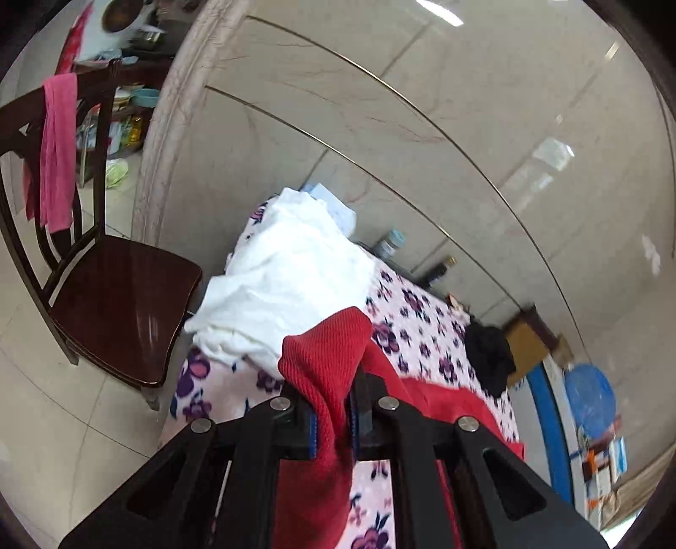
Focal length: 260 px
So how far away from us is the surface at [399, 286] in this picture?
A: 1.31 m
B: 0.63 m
B
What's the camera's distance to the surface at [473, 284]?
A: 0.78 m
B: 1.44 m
A
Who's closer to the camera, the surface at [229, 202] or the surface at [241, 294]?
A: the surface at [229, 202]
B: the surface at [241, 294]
B
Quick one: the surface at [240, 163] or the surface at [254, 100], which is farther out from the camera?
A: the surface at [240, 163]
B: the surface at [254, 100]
A
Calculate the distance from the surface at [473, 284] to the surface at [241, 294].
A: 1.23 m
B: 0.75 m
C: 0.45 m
B
